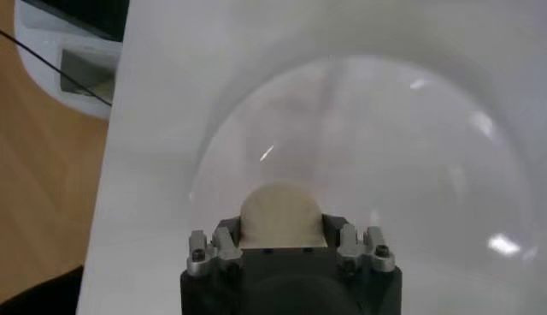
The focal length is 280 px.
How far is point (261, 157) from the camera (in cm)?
27.5
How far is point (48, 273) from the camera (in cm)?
109.2
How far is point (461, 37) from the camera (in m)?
0.282
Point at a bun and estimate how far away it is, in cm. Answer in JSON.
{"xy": [282, 214], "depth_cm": 22.9}
